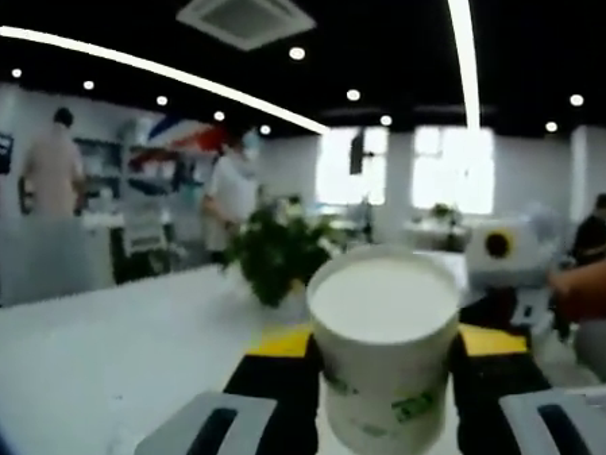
Distance from camera to point (277, 124): does it exceed 3 m?

Yes

Need the farther of the potted green plant near (278, 254) and the white paper cup near (382, 349) from the camera.

The potted green plant

Tell me how much more distant point (262, 100) is than point (244, 419). Round it.

4.5 m

Give me the range from the camera to point (575, 381). Round it.

0.6 m

Tell me how far into the scene point (307, 124) sits, measured from the camera. Round it.

6.0 m

How far is point (168, 155) from where the picture was taken? Round it.

5.0 m

distance from point (575, 381) to the potted green plant near (278, 254)? Round it.

1.3 m

